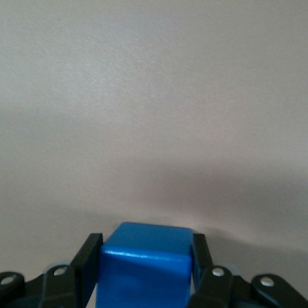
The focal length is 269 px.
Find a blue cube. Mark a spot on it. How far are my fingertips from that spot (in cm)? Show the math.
Where the fingertips would meet: pixel (148, 248), depth: about 16.4 cm
Blue cube: pixel (144, 274), depth: about 13.3 cm
Ahead = object depth - fingertip depth = 13.3 - 16.4 = -3.1 cm
Right of the fingertips: about 0.0 cm
Down from the fingertips: about 0.2 cm
Total distance = sqrt(ahead^2 + right^2 + down^2) = sqrt((-3.1)^2 + 0.0^2 + 0.2^2) = 3.1 cm
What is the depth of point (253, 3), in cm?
17.1
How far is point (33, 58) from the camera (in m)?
0.188
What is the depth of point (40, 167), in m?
0.191
